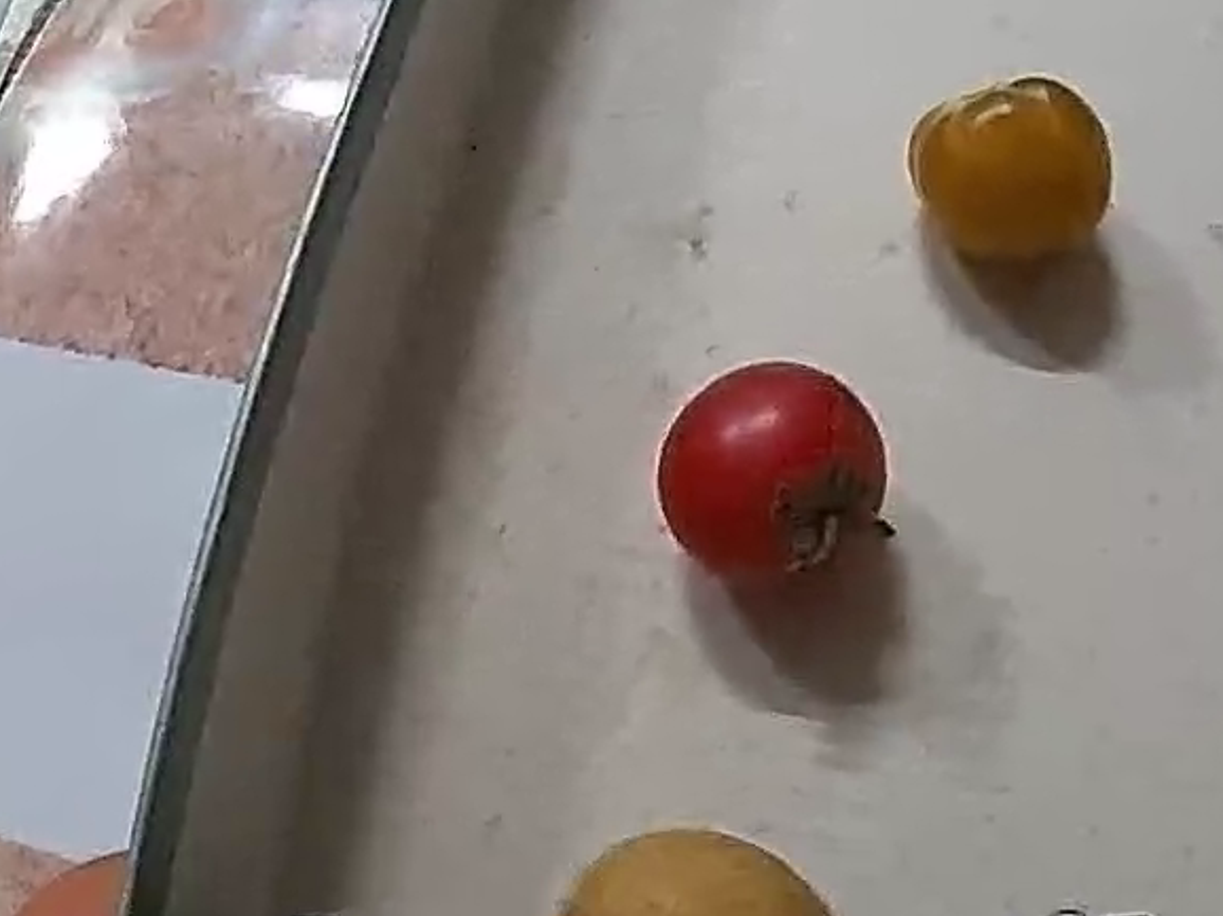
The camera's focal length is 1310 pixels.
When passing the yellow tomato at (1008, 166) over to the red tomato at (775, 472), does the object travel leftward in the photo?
yes
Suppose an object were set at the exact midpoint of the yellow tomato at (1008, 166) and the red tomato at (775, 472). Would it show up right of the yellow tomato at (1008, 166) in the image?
no
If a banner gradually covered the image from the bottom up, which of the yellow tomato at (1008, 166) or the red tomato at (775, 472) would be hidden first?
the red tomato
